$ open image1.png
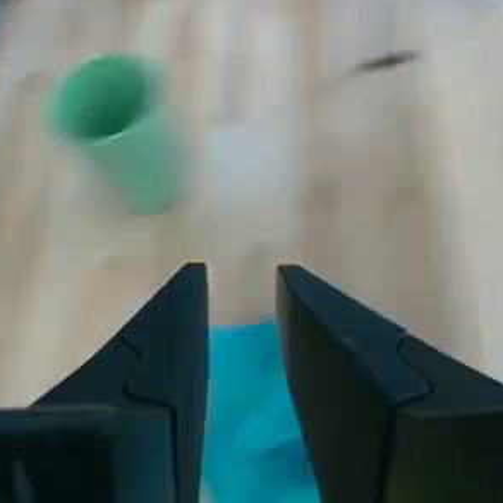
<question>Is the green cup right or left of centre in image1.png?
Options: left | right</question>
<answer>left</answer>
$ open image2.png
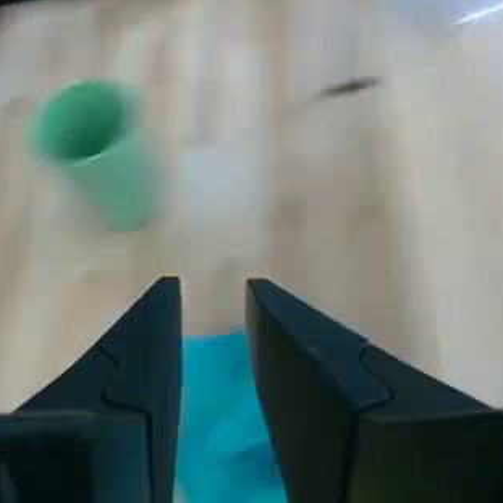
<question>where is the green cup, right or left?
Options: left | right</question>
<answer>left</answer>
